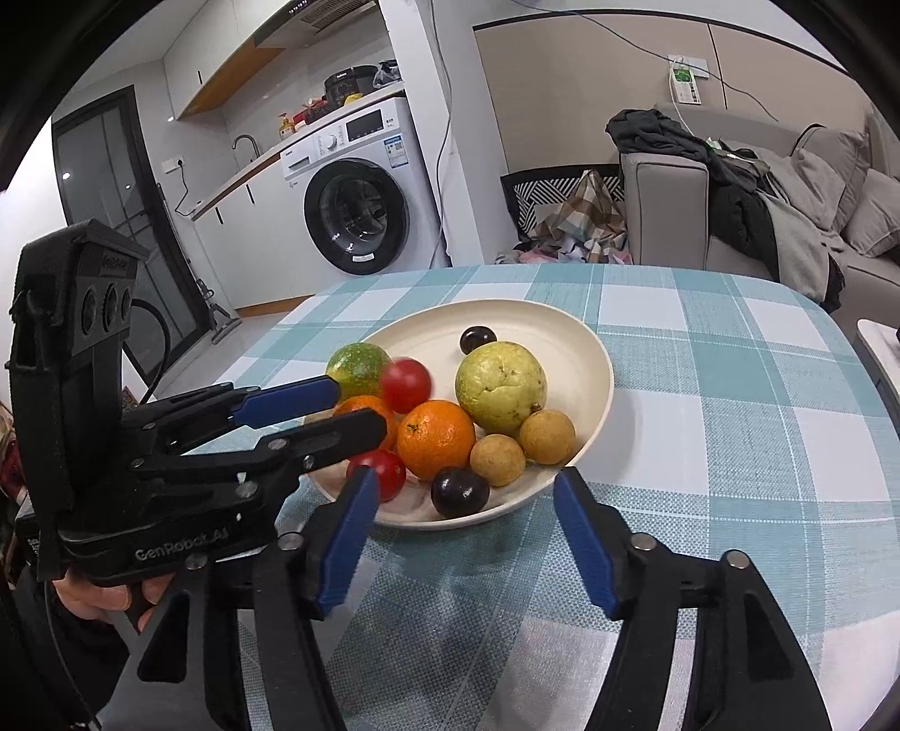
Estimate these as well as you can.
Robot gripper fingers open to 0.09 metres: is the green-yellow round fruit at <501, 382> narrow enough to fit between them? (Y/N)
Y

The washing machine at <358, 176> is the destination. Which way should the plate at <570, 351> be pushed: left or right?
left

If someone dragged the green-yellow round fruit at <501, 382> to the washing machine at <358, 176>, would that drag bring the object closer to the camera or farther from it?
farther

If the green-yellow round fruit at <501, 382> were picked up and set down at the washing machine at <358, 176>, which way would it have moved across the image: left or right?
left

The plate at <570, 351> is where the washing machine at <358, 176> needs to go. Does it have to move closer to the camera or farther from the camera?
closer

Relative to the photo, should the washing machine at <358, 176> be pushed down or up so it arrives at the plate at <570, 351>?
down

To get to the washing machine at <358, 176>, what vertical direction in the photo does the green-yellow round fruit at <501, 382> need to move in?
up

